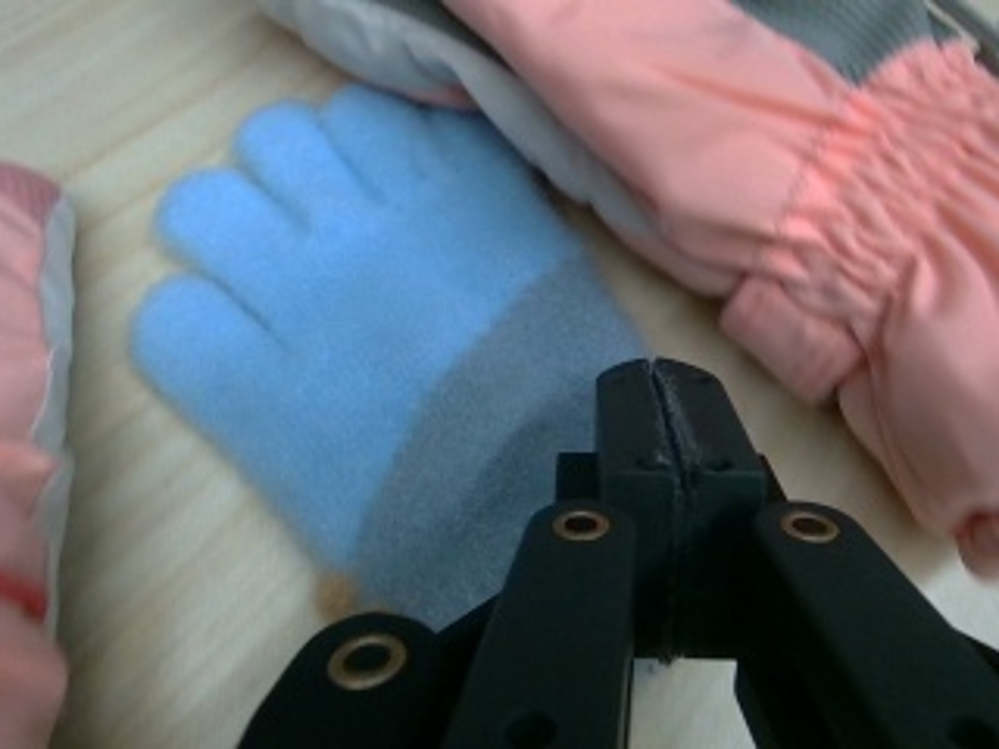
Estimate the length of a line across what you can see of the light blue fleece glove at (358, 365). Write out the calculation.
True size: about 8.0 cm
Edges: (245, 473), (540, 194)
Apparent size = sqrt((540 - 245)^2 + (473 - 194)^2) = 406 px
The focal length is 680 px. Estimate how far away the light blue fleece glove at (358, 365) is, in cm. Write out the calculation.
Distance from the camera = focal length * true size / apparent size = 680 * 8.0 / 406 = 13.4 cm
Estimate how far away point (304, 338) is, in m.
0.129
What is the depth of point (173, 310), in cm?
12.8
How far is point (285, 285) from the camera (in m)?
0.132
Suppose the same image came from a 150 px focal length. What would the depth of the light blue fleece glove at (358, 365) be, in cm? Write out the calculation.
Distance from the camera = focal length * true size / apparent size = 150 * 8.0 / 406 = 3.0 cm
